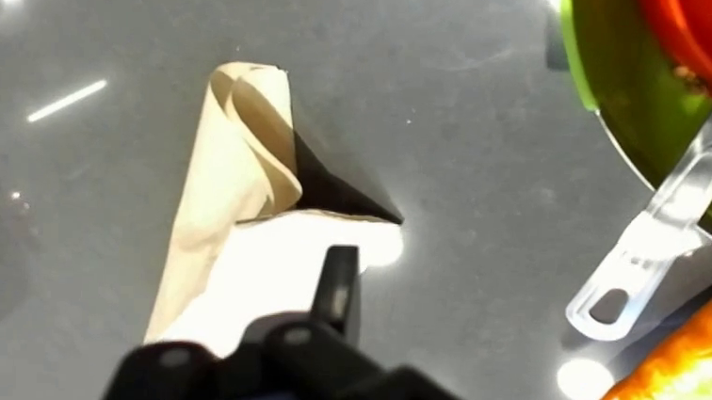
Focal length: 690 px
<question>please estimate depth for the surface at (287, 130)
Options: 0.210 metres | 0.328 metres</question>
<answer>0.328 metres</answer>
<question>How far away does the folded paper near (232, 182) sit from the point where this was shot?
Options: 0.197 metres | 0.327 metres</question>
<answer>0.327 metres</answer>
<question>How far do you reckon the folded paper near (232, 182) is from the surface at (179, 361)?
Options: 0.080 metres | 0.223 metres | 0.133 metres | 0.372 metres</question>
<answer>0.223 metres</answer>
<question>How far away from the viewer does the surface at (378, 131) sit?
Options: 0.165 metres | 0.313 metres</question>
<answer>0.313 metres</answer>
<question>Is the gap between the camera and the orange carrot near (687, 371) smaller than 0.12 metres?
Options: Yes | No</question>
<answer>No</answer>
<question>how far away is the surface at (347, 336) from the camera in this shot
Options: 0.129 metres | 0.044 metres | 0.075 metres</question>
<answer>0.129 metres</answer>
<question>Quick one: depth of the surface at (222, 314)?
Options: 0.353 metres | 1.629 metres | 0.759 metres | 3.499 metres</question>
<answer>0.353 metres</answer>
